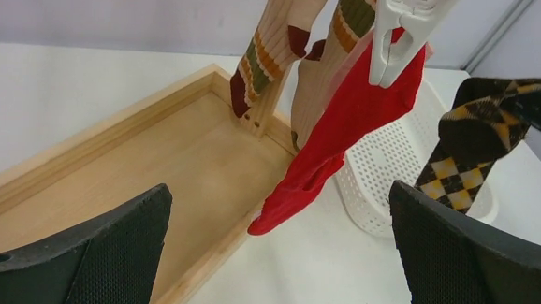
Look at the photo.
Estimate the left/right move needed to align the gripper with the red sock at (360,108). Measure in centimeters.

4.4 cm right

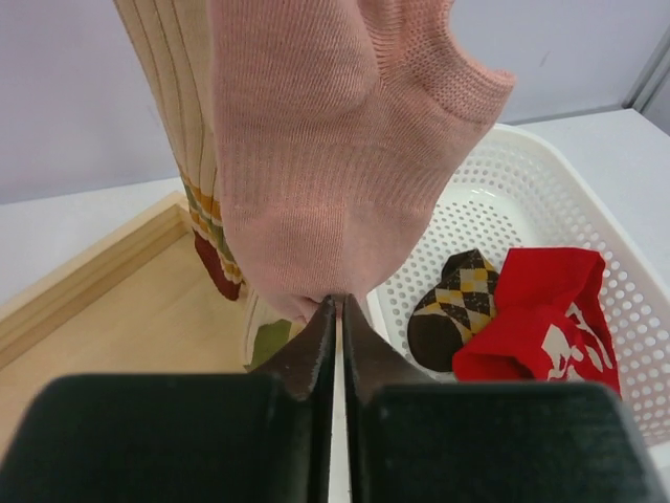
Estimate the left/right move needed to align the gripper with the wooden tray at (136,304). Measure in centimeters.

19.8 cm left

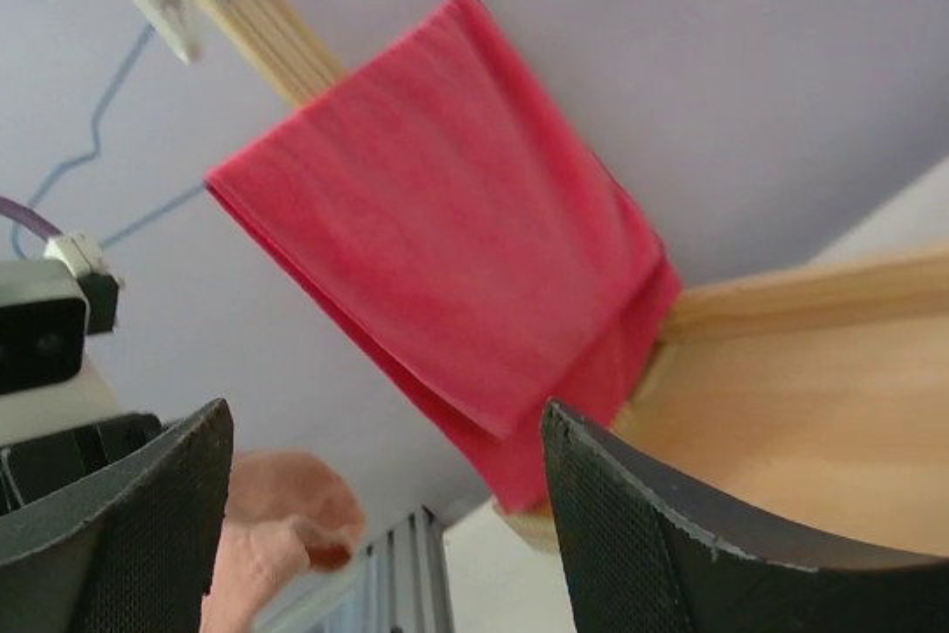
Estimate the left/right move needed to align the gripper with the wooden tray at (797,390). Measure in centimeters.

27.9 cm right

